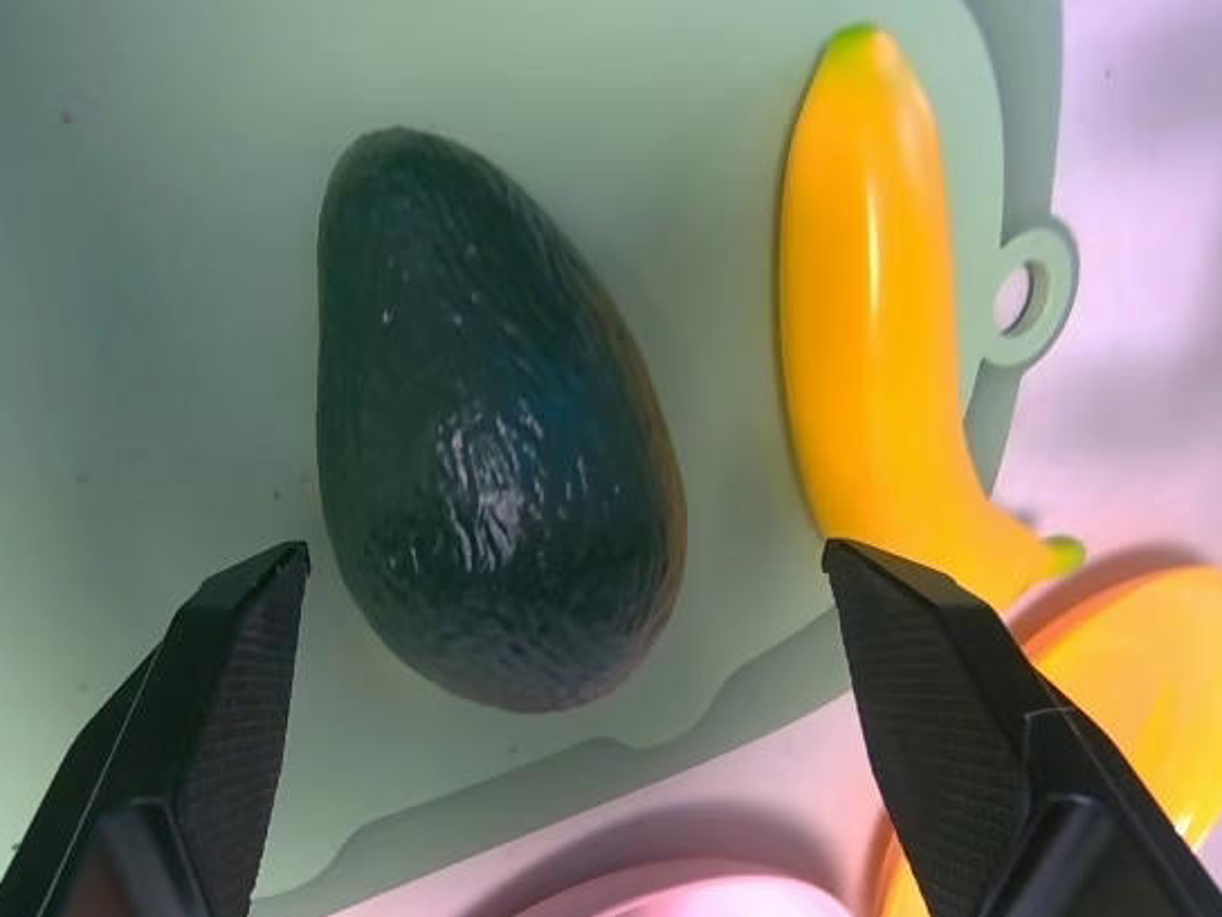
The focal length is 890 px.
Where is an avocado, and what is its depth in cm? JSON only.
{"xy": [495, 506], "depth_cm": 12.8}
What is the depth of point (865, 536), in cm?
20.5
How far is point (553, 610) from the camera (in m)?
0.134
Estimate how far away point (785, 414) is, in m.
0.207
